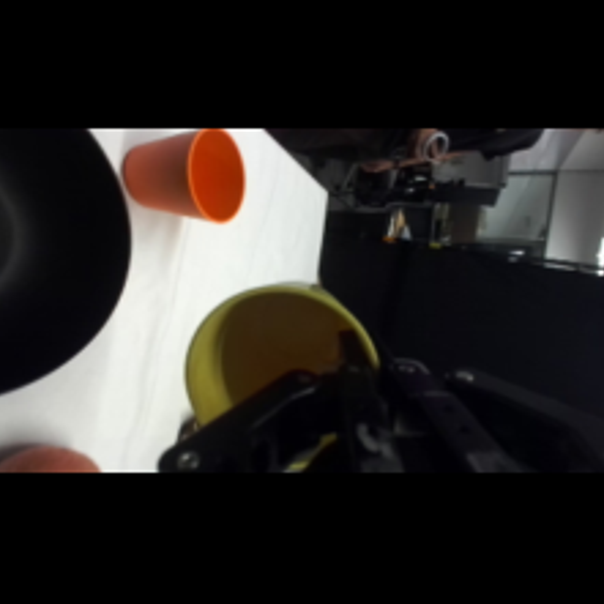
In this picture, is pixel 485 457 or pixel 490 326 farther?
pixel 490 326

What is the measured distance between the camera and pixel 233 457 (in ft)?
0.267

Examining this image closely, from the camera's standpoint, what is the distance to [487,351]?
5.168 feet

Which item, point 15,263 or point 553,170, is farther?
point 553,170

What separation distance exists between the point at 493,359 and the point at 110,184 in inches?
67.96

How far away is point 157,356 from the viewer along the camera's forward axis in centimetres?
34.7

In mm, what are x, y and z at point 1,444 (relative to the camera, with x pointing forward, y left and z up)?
(232, 210, -100)

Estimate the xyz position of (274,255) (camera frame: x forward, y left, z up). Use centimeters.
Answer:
(54.3, 4.5, 7.6)

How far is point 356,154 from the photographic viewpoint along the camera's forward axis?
175.8cm

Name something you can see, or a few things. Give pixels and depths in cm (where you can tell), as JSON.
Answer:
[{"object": "black bowl", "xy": [53, 261], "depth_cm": 23.1}, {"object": "yellow cup", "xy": [274, 353]}, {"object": "orange cup", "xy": [192, 176]}, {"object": "worktop", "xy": [277, 228], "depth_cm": 54.4}]

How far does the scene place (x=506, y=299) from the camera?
1564mm

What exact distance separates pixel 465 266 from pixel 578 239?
152.36 inches

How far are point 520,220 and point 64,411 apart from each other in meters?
5.631

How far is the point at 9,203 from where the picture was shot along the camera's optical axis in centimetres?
21.7

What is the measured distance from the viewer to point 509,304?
1.555 metres

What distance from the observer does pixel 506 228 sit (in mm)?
4750

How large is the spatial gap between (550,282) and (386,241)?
0.819m

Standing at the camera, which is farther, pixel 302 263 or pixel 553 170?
pixel 553 170
